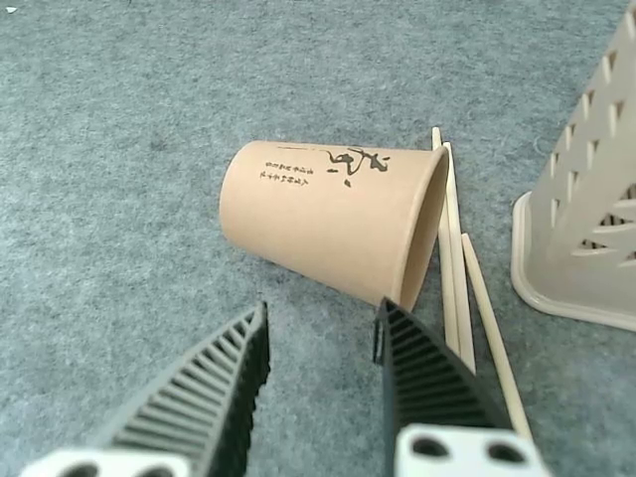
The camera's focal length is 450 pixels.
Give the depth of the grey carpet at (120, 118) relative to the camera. The camera is 28.6cm from the grey carpet at (120, 118).
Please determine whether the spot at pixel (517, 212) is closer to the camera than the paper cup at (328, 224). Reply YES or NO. NO
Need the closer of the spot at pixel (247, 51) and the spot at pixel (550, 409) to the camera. The spot at pixel (550, 409) is nearer the lens.
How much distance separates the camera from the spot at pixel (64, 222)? That's 24.5cm.
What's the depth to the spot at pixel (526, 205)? Approximately 22.5cm.
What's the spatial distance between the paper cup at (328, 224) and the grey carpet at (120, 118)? It's about 19.3cm.
